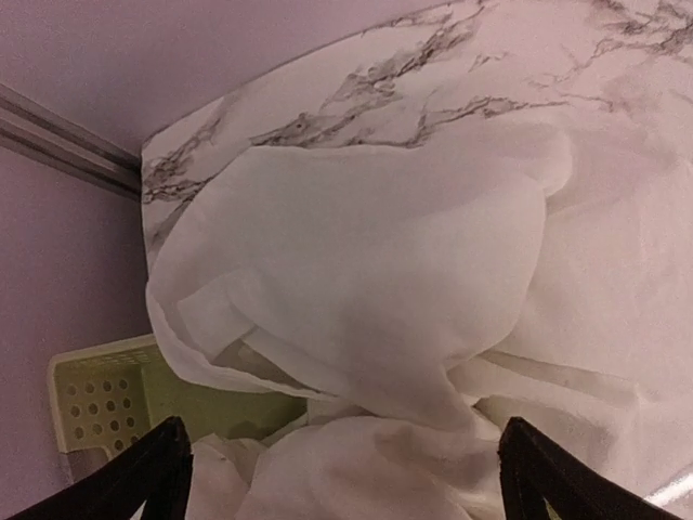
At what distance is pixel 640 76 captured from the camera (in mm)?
184

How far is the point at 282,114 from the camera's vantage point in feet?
0.848

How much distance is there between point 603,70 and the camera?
0.635ft

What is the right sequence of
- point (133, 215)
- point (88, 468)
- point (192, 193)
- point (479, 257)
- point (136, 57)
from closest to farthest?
1. point (479, 257)
2. point (88, 468)
3. point (136, 57)
4. point (192, 193)
5. point (133, 215)

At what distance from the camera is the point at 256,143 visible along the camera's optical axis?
26.0cm

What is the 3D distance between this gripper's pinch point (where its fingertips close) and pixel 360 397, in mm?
34

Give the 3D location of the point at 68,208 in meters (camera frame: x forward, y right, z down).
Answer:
(0.254, -0.235, -0.040)

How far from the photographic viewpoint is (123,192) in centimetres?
32.0

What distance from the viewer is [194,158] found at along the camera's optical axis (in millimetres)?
277

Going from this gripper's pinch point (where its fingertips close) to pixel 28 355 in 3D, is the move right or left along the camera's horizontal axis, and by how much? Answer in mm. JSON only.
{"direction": "left", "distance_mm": 217}

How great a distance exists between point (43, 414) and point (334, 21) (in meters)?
0.350

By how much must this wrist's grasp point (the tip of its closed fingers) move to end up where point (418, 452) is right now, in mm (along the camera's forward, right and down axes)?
(29, 27, 20)

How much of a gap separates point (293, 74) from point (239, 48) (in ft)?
0.156

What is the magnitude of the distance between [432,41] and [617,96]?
139 millimetres

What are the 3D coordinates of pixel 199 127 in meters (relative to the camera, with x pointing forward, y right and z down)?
(0.282, -0.121, -0.107)

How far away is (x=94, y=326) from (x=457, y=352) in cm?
27.8

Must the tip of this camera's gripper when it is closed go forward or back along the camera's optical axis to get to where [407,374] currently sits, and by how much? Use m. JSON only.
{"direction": "forward", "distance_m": 0.023}

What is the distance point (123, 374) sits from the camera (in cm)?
23.8

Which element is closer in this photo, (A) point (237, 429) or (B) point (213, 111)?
(A) point (237, 429)

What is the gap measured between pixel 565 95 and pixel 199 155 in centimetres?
27.6

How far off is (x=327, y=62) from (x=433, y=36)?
3.26 inches

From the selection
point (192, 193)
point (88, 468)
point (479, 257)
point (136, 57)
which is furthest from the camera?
point (192, 193)

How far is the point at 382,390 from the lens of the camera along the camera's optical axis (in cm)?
12.2

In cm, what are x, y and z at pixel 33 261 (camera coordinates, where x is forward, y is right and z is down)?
(20.8, -23.2, 0.5)

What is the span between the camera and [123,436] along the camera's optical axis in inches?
8.03

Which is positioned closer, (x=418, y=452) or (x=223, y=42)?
(x=418, y=452)

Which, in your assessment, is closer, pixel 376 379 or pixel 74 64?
pixel 376 379
